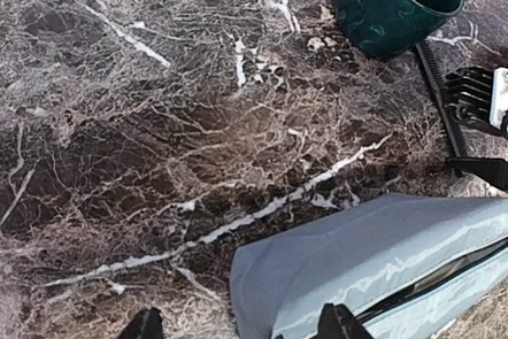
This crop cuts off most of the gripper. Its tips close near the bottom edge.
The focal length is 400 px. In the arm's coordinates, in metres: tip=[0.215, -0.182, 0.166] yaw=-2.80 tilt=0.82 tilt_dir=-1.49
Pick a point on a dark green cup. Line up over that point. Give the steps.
Dark green cup: pixel (393, 20)
Going straight down, the gripper lands at: (177, 286)
Gap right in the image ≈ 0.148 m
Gap up in the image ≈ 0.183 m
Image right, in the arm's axes = (cos(yaw), sin(yaw)) = (cos(-2.80), sin(-2.80)) = (-0.942, -0.335)
Image up, in the arm's axes = (-sin(yaw), cos(yaw)) = (0.335, -0.942)
Move = gap right * image right + gap up * image up = 0.148 * (-0.942, -0.335) + 0.183 * (0.335, -0.942) = (-0.078, -0.222) m
Goal = tip + move = (0.215, -0.182) + (-0.078, -0.222) = (0.137, -0.404) m
Distance to move = sqrt((-0.078)^2 + (-0.222)^2) = 0.235 m
Lined up before the move (within 0.02 m)? 0.235 >= 0.02, so no
